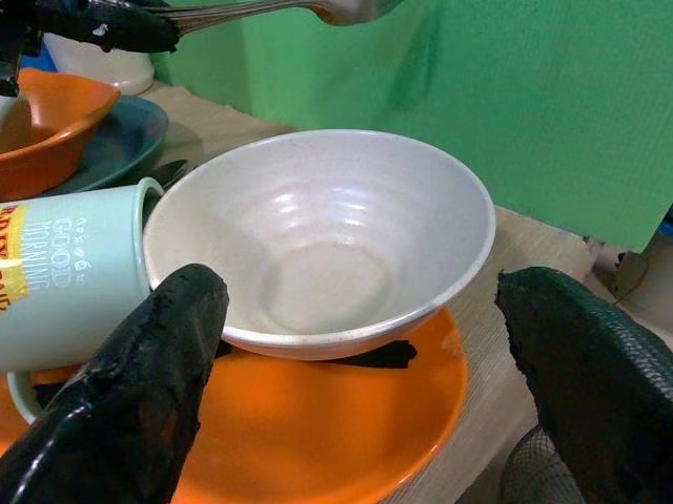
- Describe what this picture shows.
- Two dark gripper fingers reach toward a white bowl on an orange plate, with a pale green mug on its side and other dishes nearby, in front of a green backdrop.
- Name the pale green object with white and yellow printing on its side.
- It is a mug lying on its side.
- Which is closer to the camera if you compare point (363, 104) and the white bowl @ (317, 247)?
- The white bowl @ (317, 247)
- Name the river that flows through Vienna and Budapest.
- The Danube
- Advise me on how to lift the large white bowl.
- Grip it firmly by the rim and lift it straight up, taking care not to knock the things beside it.
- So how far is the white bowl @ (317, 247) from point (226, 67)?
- Approx. 28.6 cm
